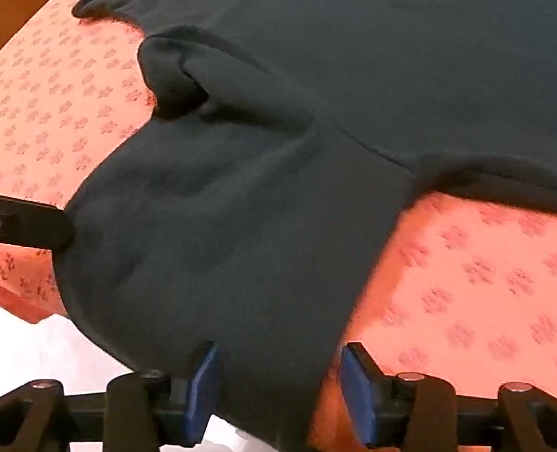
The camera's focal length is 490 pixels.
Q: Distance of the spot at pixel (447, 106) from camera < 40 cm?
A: yes
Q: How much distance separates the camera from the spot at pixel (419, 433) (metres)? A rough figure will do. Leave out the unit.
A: 0.07
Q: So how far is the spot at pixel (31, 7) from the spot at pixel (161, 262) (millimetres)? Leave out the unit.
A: 619
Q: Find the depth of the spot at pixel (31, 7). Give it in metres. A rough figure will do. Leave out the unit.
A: 0.62
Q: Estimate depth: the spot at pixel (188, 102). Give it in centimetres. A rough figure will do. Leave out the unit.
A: 26
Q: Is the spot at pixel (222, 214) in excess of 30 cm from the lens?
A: no
